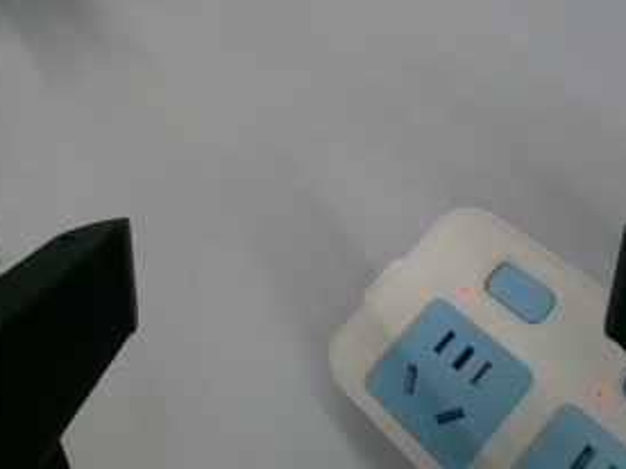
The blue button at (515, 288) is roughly 11 millimeters across.
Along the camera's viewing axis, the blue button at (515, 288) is 142 millimeters out.
